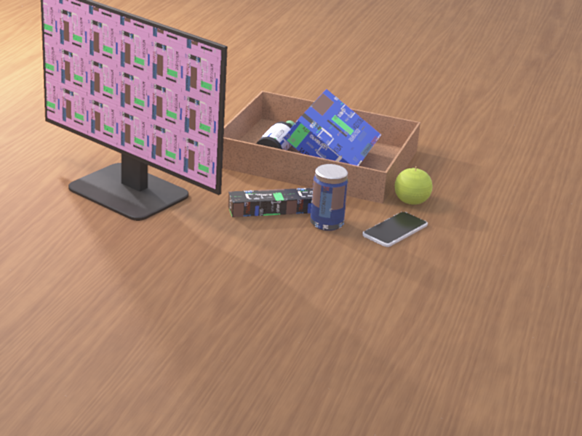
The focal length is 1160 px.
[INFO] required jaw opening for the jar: 0.07 m
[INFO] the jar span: 0.13 m
